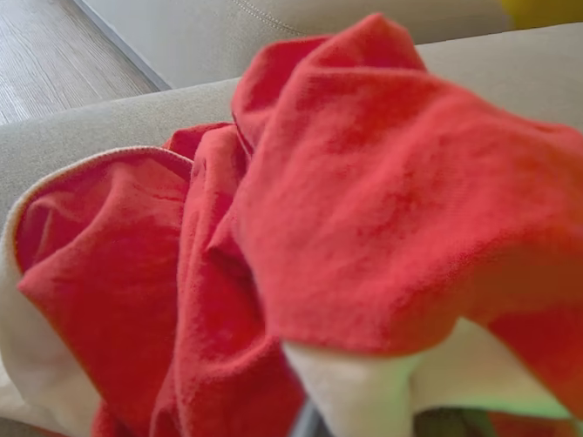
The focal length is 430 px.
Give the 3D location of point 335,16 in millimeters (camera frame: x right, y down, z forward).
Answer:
(56, -261, 551)

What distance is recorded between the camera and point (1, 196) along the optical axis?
27.8 cm

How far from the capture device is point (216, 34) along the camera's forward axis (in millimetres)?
661

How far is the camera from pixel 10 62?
1120 mm

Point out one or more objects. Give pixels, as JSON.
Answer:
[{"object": "clothing", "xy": [392, 190]}]

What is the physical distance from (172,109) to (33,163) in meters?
0.092

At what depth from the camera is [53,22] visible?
4.201ft

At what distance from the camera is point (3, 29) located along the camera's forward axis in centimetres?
123.8

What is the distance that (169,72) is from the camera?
0.826m

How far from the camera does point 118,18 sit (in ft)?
3.090

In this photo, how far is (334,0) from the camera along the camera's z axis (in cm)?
56.8

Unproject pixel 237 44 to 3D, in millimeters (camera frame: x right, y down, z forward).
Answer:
(-72, -241, 623)
